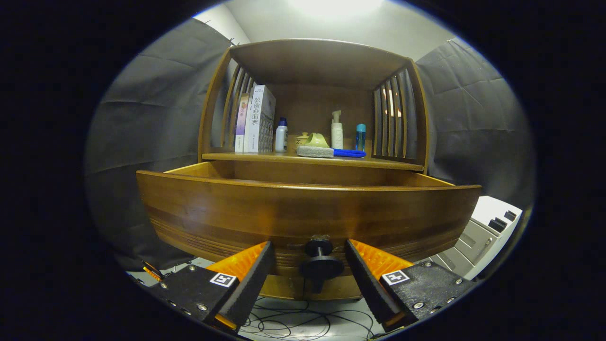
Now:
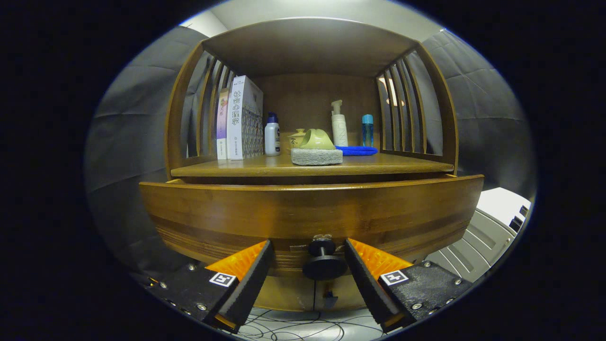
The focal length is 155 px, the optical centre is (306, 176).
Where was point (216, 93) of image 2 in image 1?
[238, 96]
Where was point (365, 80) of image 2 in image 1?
[364, 93]
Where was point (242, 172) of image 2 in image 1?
[263, 158]
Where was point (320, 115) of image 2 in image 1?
[322, 122]
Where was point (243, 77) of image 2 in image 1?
[263, 86]
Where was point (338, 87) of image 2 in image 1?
[340, 98]
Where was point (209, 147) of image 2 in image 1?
[229, 141]
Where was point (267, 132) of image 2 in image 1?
[278, 133]
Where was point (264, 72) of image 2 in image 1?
[278, 80]
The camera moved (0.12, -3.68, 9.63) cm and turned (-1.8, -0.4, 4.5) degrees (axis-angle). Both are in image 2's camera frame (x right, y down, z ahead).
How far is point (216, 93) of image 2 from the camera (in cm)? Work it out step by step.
In image 1: (238, 96)
Lens distortion: too large to triangulate
Depth ≈ 31.3 cm
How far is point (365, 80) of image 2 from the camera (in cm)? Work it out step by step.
In image 1: (364, 93)
Lens distortion: too large to triangulate
Depth ≈ 46.8 cm
